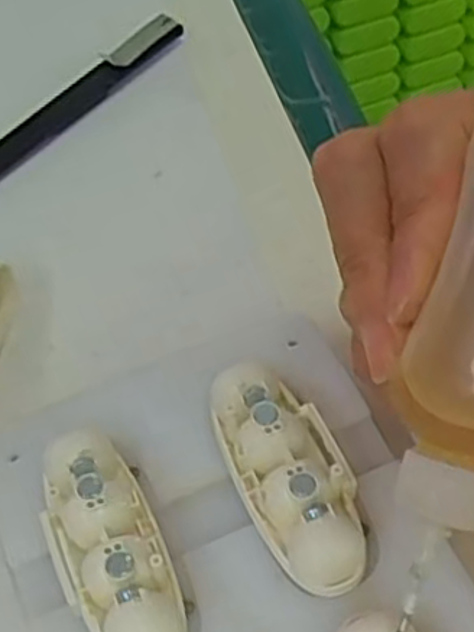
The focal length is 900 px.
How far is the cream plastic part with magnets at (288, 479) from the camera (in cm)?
22.2
